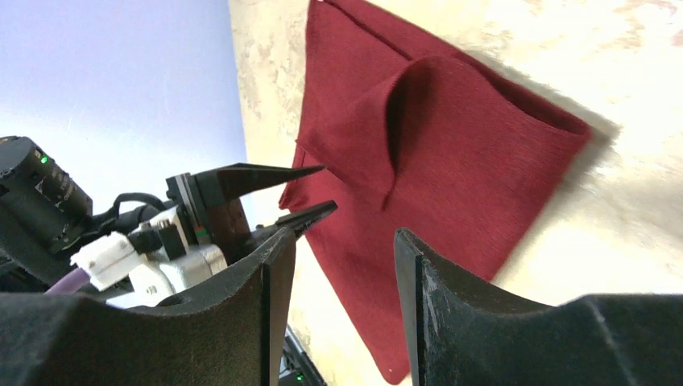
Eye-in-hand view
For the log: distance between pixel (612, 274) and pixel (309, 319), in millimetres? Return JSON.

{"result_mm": 437}

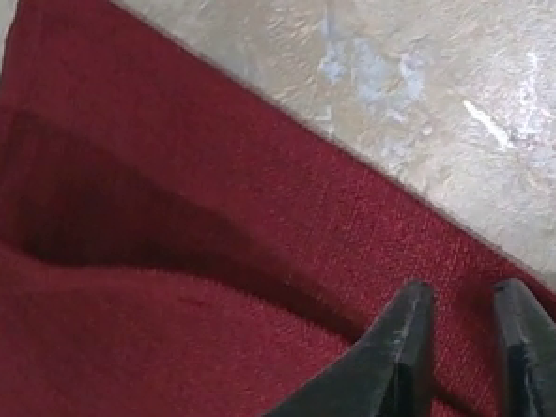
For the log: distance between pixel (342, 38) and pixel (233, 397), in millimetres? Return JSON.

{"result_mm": 88}

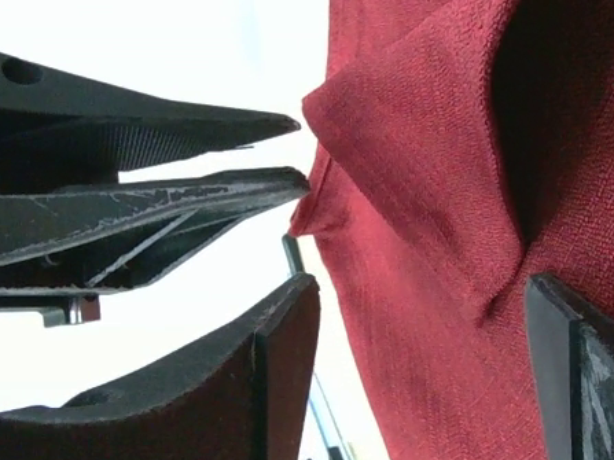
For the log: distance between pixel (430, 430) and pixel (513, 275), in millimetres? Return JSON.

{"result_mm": 92}

